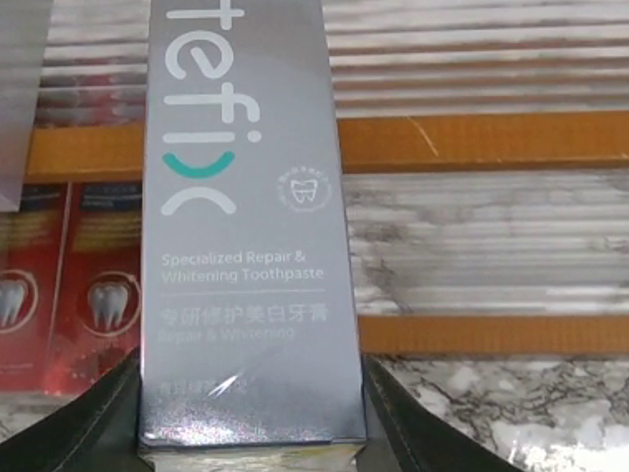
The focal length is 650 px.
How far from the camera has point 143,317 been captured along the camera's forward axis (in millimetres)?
120

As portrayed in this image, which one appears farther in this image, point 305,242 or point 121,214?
point 121,214

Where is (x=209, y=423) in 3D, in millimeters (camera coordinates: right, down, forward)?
(-19, 34, 114)

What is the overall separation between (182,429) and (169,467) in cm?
1.7

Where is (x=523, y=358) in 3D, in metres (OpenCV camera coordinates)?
(0.118, 0.069, 0.366)

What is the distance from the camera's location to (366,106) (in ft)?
1.39

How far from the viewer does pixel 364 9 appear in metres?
0.46

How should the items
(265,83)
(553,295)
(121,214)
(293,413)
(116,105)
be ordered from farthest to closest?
1. (553,295)
2. (121,214)
3. (116,105)
4. (265,83)
5. (293,413)

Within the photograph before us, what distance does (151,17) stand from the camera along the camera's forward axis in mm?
157

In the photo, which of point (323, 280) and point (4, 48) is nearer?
point (323, 280)

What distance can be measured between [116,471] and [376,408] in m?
0.04

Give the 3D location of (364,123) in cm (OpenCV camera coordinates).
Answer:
(1.8, -4.1, 24.6)

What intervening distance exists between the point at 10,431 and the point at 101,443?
0.33 metres

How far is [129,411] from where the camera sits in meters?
0.11

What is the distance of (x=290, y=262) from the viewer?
0.13 meters

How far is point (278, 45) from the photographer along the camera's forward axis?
0.16 meters

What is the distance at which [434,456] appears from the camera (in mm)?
85

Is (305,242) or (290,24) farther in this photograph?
(290,24)

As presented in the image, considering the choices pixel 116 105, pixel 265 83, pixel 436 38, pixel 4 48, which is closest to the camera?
pixel 265 83

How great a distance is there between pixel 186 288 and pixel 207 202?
0.02m

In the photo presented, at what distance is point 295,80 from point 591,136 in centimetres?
13.6

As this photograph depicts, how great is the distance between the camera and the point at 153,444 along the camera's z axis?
112 millimetres

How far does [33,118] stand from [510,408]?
0.28 metres
